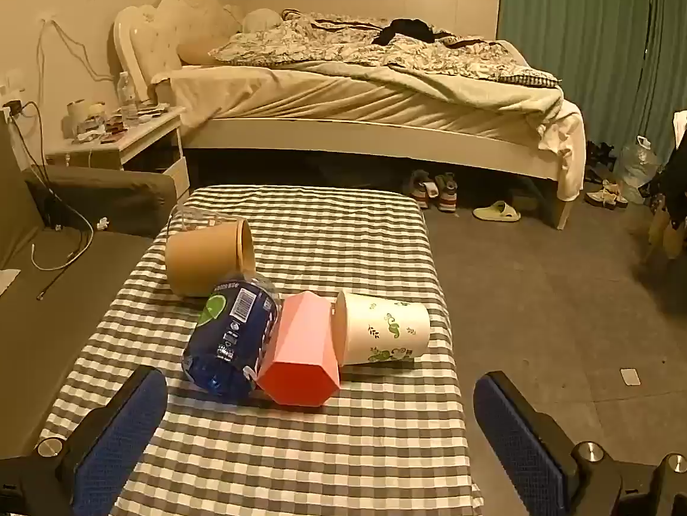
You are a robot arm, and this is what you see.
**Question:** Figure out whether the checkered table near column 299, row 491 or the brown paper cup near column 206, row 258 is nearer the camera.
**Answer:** The checkered table

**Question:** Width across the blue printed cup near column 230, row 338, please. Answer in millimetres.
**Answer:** 63mm

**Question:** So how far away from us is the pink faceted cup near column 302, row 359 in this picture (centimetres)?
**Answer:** 28.2cm

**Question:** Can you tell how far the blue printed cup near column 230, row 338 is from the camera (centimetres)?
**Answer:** 29.5cm

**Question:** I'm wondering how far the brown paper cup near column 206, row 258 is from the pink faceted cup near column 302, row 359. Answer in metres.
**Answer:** 0.158m

